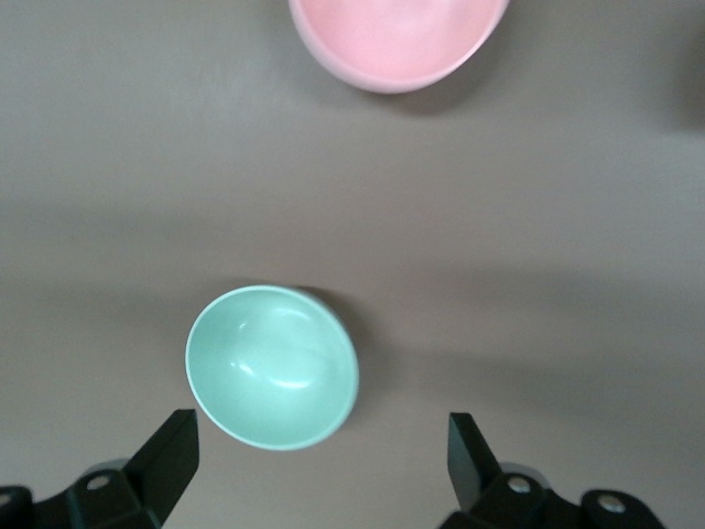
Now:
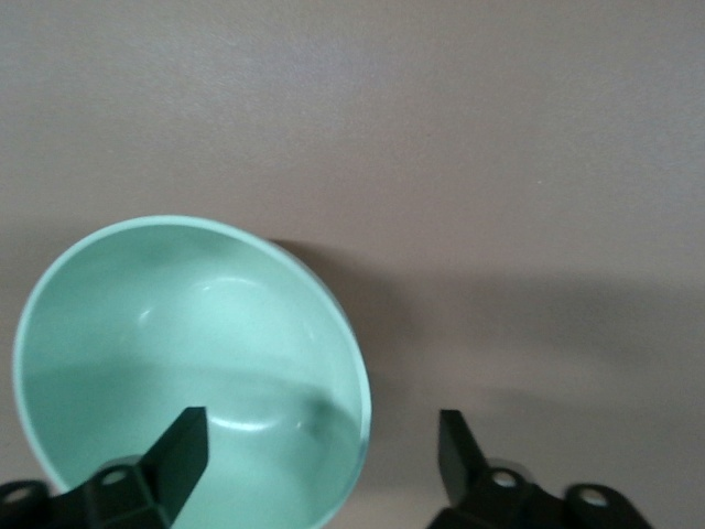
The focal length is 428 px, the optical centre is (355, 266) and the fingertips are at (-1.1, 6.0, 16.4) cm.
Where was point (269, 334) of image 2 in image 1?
[305, 337]
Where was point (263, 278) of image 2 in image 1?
[300, 309]
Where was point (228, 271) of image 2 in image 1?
[282, 306]
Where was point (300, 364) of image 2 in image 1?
[320, 352]
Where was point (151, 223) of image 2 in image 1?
[242, 291]
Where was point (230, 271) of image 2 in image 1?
[283, 306]
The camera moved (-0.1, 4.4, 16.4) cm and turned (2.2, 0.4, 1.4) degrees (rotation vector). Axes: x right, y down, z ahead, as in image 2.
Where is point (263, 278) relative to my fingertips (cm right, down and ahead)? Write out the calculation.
In image 1: (300, 309)
Lens distortion: small
With the camera's turn undone = (300, 309) rotated by (-2.2, -0.4, -1.4) degrees = (298, 327)
Shift in y = 327 - 278 = 49 px
Pixels from centre = 327 - 266 = 61 px
Depth = (focal length · move down - pixels from centre · move ahead) / shift = (428 · 4.4 - 61 · 16.4) / 49 = (1883.2 - 1000.4) / 49 = 882.8 / 49 = 18.0 cm
Right of the camera = (x - centre x) · depth / focal length = (263 - 355) · 18.0 / 428 = -3.9 cm
Down from the camera = (y - centre y) · depth / focal length = (278 - 266) · 18.0 / 428 = 0.5 cm
From the fingertips = (right, down, depth) - fingertips = (-3.9, 0.5, 18.0) - (-1.1, 6.0, 16.4) = (-2.8, -5.5, 1.6) cm
Is that point where the fingertips would close? no
